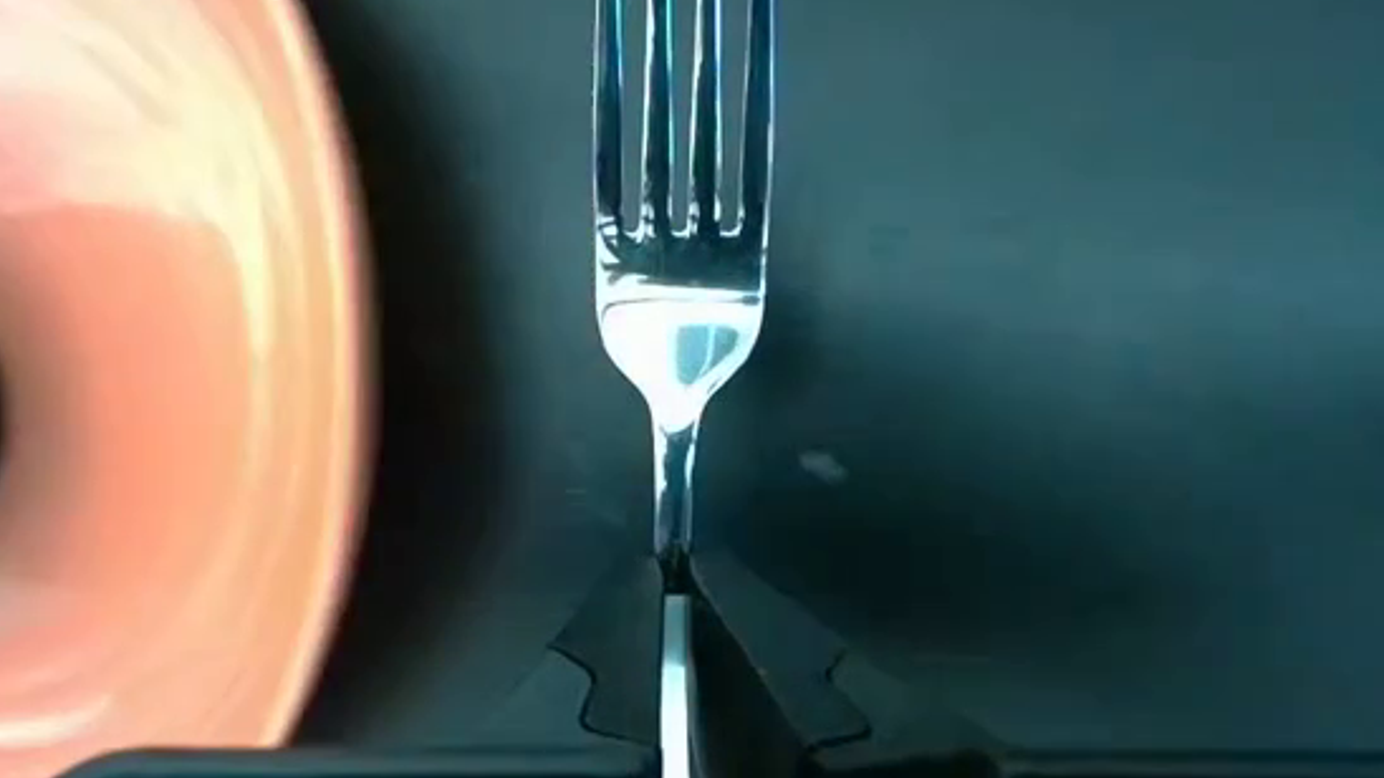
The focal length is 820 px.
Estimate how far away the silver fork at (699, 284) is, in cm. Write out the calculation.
Actual span ≈ 2.4 cm
Opposite edges: (597, 284), (763, 284)
Span in pixels = 763 − 597 = 166 px
Depth = focal length × actual span ÷ span in pixels = 820 × 2.4 ÷ 166 = 11.9 cm
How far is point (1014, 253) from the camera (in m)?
0.125
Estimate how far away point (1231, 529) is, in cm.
11.9
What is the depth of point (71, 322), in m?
0.165
